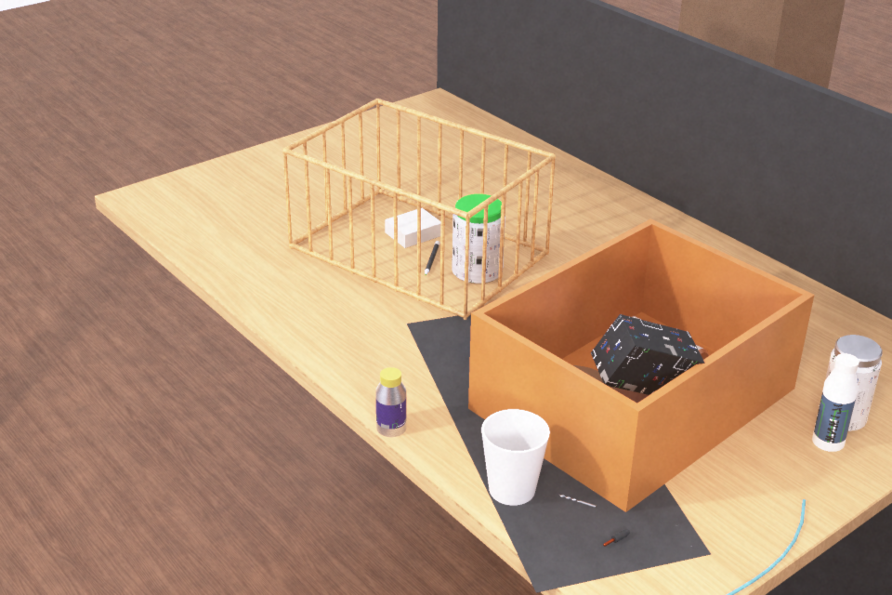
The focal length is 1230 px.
Q: Is the spot at column 551, row 397 more distant from the camera than 1 m?
A: Yes.
Q: Range to the jar near column 477, row 239? Give it in metres. Just the number.
A: 2.05
Q: What distance is the spot at column 639, row 453 from the camera at? Give it in metres. Just the number.
A: 1.59
Q: Find the distance between the cup near column 514, row 467 and the camera. Give it in metres. Just the number.
A: 1.59
Q: Next: the spot at column 262, row 12 or the bottle near column 836, row 404, which is closer to the camera?
A: bottle near column 836, row 404
Q: What's the depth of the spot at column 774, row 38 in this frame? Give it in metres. Just the number.
A: 3.54
